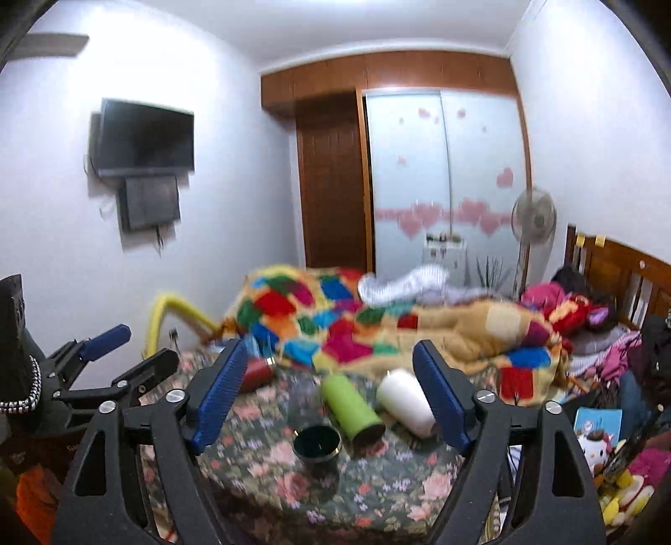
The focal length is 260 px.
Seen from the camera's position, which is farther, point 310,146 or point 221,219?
point 310,146

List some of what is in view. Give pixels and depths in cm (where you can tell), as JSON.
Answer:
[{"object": "clear glass", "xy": [303, 398]}, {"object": "red cup", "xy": [256, 372], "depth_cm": 56.7}, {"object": "white cup", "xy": [404, 401], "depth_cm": 40.8}, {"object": "green cup", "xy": [352, 409], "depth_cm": 42.2}]

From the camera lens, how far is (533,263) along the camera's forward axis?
175.4cm

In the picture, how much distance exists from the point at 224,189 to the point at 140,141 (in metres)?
0.922

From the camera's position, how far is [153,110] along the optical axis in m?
1.042

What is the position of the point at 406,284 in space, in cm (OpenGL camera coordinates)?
(37.5, -3.1, -118.9)

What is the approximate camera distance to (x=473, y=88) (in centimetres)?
159.4

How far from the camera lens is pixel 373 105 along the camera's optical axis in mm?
1990

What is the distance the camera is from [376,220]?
2.323m

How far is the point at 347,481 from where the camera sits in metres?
0.326

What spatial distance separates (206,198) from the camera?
172.9cm

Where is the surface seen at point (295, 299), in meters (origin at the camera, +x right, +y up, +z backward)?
(-0.137, -0.098, -1.117)

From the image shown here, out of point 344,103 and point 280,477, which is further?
point 344,103

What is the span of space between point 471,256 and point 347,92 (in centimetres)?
193.4

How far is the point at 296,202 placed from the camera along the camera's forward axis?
3.144 metres

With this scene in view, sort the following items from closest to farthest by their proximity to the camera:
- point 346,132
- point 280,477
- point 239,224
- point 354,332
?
point 280,477
point 354,332
point 239,224
point 346,132

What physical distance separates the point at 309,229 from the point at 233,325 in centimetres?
226.9

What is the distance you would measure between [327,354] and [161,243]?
125.1 cm
